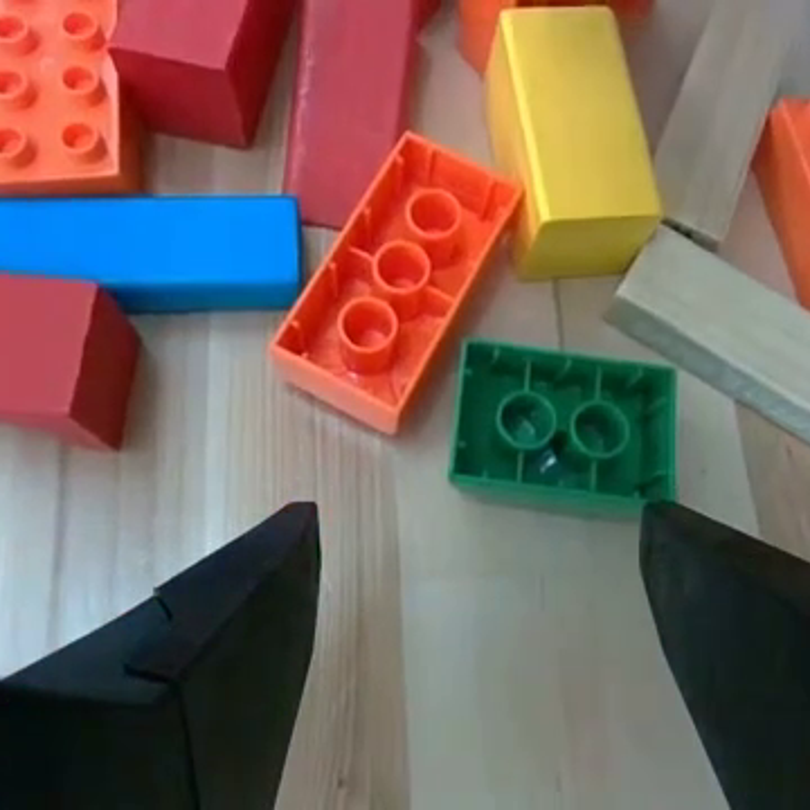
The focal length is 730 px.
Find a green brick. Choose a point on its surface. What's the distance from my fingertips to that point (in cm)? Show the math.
Where the fingertips would meet: pixel (479, 538), depth ~ 11.0 cm
Green brick: pixel (565, 424), depth ~ 15.9 cm
Ahead = object depth - fingertip depth = 15.9 - 11.0 = 4.9 cm
Right of the fingertips ~ 2.3 cm
Down from the fingertips ~ -1.6 cm
Straight-line distance = sqrt(ahead**2 + right**2 + down**2) = sqrt(4.9**2 + 2.3**2 + (-1.6)**2) = 5.6 cm
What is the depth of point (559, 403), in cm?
16.1
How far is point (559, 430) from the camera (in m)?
0.158
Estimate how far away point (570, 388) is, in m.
0.163
